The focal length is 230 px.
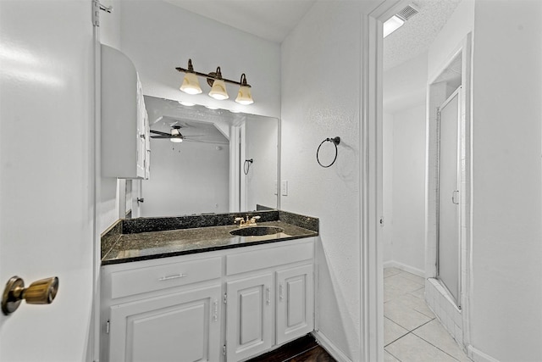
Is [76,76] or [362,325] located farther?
[362,325]

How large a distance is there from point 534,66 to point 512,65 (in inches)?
4.1

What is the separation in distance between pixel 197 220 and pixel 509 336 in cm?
216

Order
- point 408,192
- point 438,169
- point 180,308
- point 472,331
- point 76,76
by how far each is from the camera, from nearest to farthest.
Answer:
point 76,76 < point 180,308 < point 472,331 < point 438,169 < point 408,192

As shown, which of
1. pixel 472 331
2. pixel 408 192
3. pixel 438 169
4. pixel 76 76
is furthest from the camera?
pixel 408 192

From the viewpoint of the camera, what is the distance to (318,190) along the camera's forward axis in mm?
1778

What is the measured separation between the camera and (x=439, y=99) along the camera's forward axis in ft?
7.34

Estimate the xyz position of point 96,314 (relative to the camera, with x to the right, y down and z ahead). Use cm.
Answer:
(-81, 62, 109)

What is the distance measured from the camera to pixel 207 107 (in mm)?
2004

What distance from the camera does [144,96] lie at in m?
1.77

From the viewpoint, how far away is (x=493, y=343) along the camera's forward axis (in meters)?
1.44

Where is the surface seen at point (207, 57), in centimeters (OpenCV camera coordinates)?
(-54, -105, 199)

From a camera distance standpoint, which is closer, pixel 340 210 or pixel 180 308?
pixel 180 308

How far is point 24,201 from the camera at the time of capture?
455mm

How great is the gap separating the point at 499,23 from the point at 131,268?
253cm

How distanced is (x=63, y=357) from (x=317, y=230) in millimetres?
1476

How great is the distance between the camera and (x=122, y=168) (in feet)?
3.80

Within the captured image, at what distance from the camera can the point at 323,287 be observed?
174 centimetres

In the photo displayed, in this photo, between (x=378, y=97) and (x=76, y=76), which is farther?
(x=378, y=97)

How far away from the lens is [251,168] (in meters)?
2.24

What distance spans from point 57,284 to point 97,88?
0.95 meters

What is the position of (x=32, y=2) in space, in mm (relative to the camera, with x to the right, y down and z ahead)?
(-497, -371, 487)

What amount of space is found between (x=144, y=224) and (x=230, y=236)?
0.66 m
